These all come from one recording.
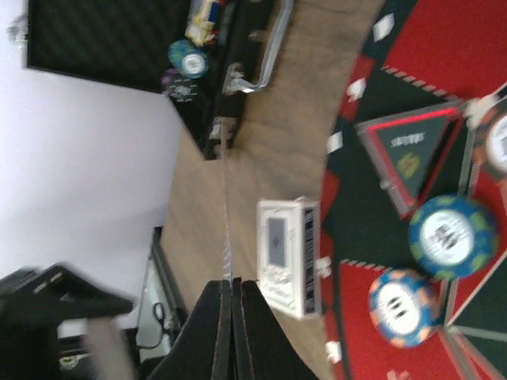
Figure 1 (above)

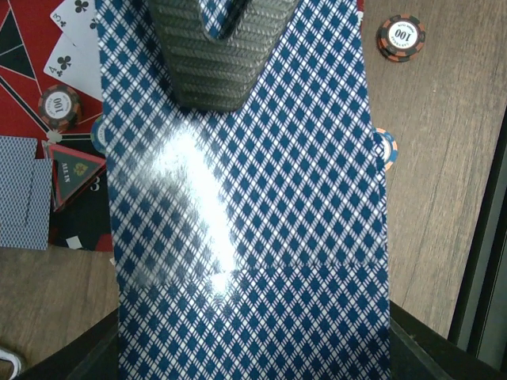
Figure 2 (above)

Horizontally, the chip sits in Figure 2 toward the left.
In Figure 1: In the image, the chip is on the right.
